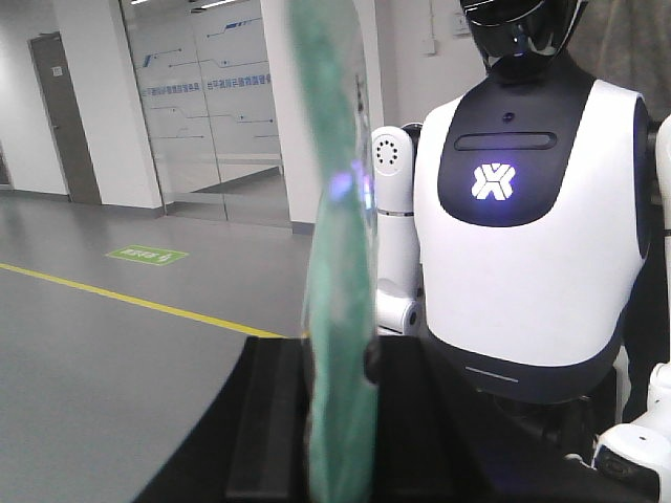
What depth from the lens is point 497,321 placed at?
0.699m

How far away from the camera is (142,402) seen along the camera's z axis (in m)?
2.232

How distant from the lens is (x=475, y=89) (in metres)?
0.756

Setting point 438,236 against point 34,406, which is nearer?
point 438,236

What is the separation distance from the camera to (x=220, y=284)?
3.502 meters

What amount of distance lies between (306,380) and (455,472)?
0.094ft

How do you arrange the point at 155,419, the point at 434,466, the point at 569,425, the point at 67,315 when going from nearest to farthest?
1. the point at 434,466
2. the point at 569,425
3. the point at 155,419
4. the point at 67,315

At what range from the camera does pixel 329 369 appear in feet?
0.268

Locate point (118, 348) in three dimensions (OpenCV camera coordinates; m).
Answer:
(-1.148, 0.608, 2.756)

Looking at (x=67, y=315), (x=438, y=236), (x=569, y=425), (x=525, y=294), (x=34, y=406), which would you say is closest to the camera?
(x=525, y=294)

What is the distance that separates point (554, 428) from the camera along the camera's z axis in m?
0.793

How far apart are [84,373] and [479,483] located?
111.85 inches

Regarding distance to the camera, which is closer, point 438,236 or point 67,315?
point 438,236

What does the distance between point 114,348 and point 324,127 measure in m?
2.996

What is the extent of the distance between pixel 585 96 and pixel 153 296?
10.535 ft

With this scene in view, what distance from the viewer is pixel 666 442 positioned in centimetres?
50.8

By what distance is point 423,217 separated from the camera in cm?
76.7

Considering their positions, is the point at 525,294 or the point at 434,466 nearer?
the point at 434,466

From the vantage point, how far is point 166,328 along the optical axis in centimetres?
293.3

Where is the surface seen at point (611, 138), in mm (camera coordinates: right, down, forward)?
(330, -114, 624)

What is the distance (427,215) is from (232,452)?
0.696 m

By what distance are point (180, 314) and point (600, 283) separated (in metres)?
2.770

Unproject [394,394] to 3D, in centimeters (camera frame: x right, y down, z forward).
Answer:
(1.0, 2.8, 9.1)
